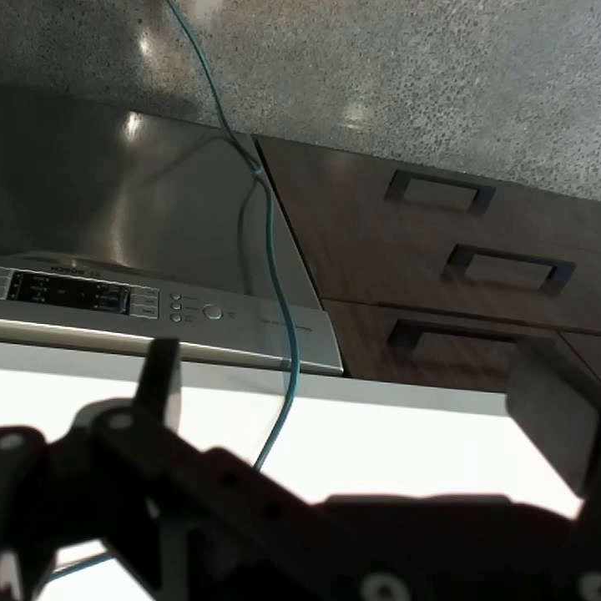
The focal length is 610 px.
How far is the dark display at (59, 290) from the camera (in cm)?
60.5
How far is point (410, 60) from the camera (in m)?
1.271
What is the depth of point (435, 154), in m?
1.399
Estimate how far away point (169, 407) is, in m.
0.131
